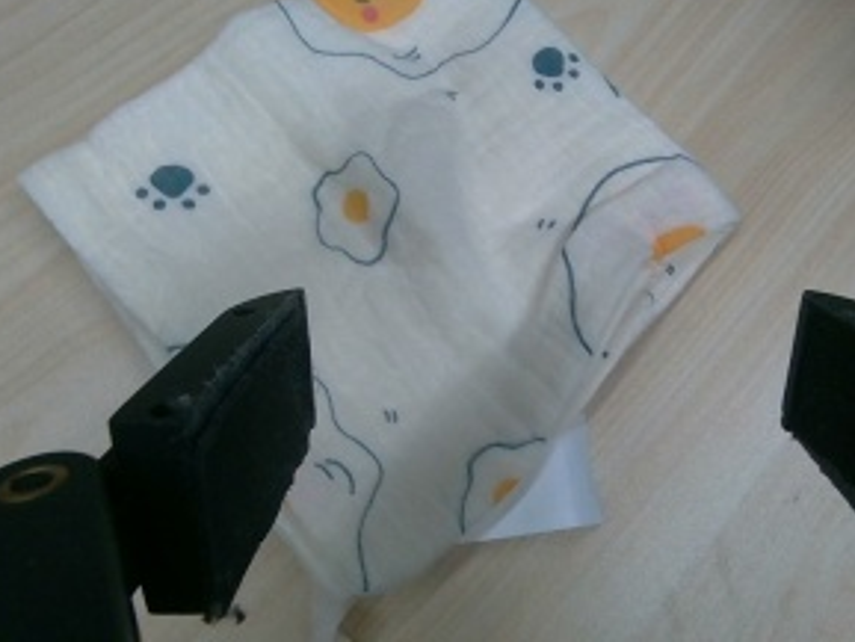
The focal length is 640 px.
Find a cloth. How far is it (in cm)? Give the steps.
Location: (415, 229)
Edge pixels: (257, 10), (590, 524)
Apparent size = √((590 − 257)² + (524 − 10)²) = 612 px
Real size ≈ 17.2 cm
Distance from the camera = focal length × real size ÷ apparent size = 640 × 17.2 ÷ 612 = 18.0 cm
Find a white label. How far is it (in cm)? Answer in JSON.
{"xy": [548, 501], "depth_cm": 17.1}
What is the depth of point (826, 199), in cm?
20.5
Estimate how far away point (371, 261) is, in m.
0.176
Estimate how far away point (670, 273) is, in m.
0.189
